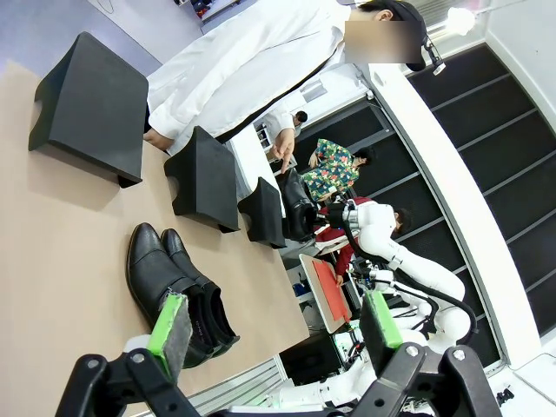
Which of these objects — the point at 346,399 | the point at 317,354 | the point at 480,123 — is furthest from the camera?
the point at 480,123

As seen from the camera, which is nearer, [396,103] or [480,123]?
[480,123]

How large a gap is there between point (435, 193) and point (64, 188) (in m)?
4.872

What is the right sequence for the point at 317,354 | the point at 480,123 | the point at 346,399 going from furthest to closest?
the point at 480,123
the point at 317,354
the point at 346,399

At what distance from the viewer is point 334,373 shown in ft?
6.567

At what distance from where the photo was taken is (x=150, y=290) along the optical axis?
0.475 meters

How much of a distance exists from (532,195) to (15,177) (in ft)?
17.093

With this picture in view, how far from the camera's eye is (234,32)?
74.3cm

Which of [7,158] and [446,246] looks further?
[446,246]

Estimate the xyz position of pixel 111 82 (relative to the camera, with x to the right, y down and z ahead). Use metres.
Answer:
(-0.311, -0.245, 0.500)

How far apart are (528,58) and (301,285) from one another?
4771 millimetres

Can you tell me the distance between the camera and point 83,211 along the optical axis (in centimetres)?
45.9

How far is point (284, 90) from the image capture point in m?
0.887

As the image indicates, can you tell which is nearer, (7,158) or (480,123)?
(7,158)

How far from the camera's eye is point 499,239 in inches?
144.67

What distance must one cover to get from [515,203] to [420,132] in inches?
74.05

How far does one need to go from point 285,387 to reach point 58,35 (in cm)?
218.9

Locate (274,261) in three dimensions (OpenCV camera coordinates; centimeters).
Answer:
(-1.1, 19.3, 126.7)

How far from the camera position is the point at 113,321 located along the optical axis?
41.8 cm

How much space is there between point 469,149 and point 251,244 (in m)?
4.352

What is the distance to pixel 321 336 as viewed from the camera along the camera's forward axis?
2083 millimetres

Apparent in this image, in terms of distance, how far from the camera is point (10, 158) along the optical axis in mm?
338

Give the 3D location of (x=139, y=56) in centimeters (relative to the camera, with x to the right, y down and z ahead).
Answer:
(-116.7, -132.8, 225.8)
